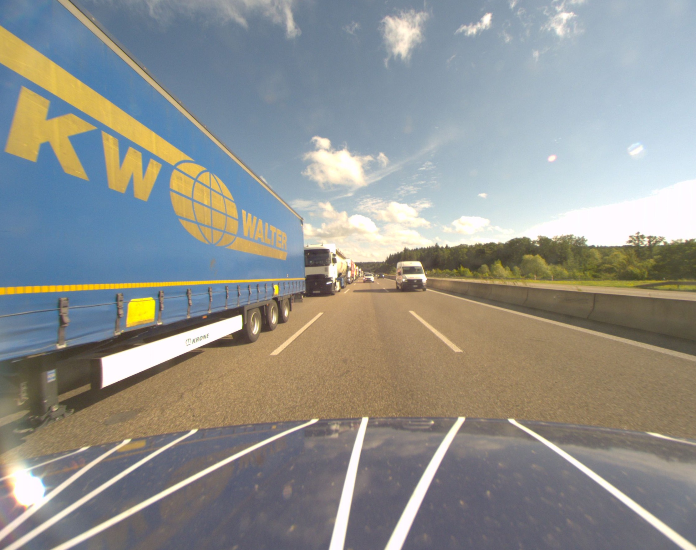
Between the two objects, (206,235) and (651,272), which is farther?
(651,272)

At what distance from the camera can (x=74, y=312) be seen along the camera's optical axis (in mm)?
2697

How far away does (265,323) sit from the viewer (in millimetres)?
7708

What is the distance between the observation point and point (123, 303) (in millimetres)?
3176

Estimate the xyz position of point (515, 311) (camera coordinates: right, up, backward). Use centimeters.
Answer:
(657, -142, -1073)

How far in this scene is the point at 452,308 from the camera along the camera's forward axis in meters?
12.3

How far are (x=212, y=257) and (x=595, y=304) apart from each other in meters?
10.1

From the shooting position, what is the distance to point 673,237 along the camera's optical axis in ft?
171

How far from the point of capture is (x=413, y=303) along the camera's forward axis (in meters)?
14.6

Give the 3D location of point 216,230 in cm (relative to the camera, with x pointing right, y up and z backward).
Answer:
(-230, 78, -515)

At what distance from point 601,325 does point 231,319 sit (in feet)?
31.4

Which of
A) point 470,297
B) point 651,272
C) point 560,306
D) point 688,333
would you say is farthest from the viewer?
point 651,272

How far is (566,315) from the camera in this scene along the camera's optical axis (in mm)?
8961

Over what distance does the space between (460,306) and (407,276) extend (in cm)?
1162

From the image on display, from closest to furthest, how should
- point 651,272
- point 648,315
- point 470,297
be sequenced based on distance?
1. point 648,315
2. point 470,297
3. point 651,272

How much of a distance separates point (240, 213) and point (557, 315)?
1028 cm

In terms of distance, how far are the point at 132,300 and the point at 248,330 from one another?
3.30 metres

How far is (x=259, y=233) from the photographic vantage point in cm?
727

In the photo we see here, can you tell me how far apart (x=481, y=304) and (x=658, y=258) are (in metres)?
69.3

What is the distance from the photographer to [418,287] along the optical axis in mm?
23830

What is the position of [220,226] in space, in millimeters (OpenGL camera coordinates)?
(-2236, 866, -5202)

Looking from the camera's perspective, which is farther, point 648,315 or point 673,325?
point 648,315

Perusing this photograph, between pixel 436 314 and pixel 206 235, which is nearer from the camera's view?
pixel 206 235
